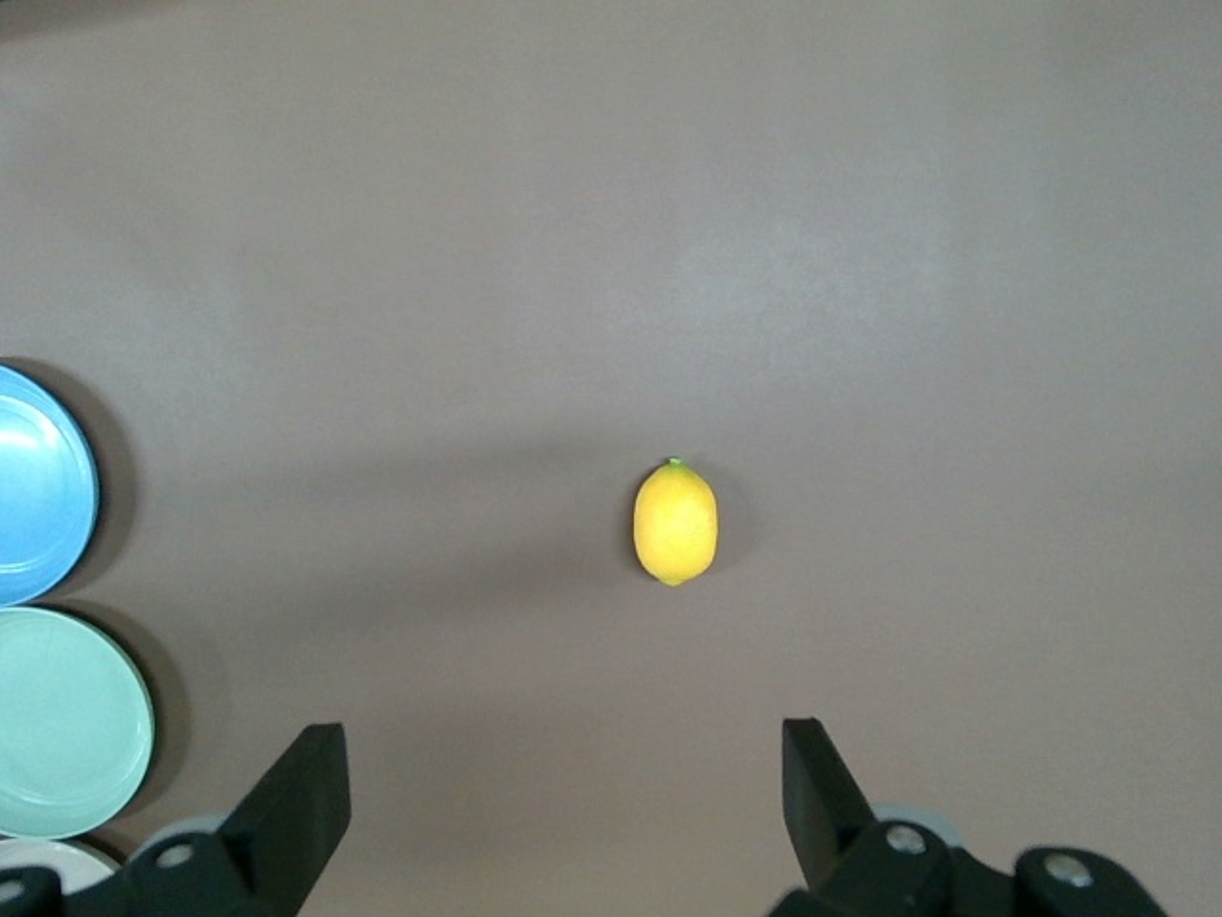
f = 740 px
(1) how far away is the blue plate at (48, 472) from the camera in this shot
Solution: 569 millimetres.
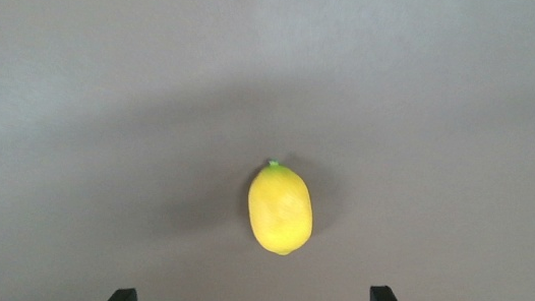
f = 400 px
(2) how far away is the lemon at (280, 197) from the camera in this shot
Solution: 361 millimetres.
